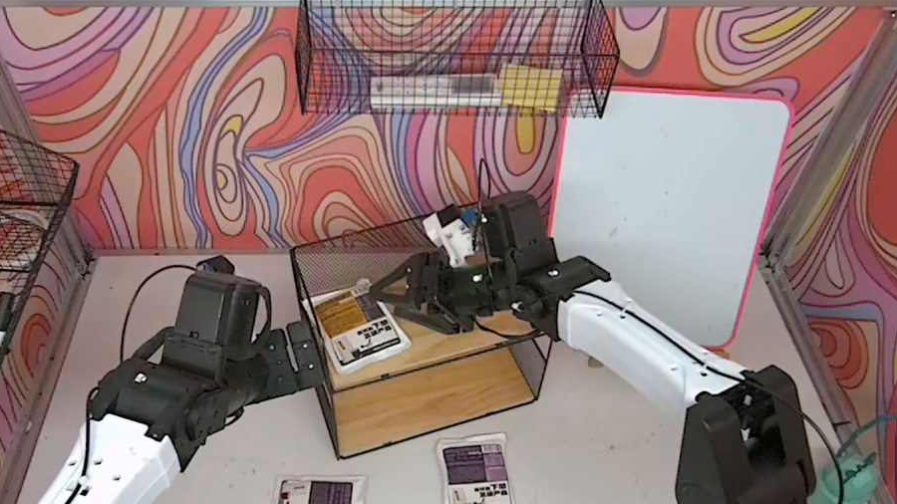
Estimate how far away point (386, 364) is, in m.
0.88
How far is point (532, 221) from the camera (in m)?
0.76
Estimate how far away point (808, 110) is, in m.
1.07
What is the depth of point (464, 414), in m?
1.02
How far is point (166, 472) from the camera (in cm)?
51.8
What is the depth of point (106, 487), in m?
0.48
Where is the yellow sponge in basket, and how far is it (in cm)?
(546, 86), 92.6 cm
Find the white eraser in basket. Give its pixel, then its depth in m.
(452, 89), 0.844 m
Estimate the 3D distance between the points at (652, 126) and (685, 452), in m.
0.50
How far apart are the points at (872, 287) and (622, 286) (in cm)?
35.3
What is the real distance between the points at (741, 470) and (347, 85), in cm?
74.3
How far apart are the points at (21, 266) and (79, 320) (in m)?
0.32
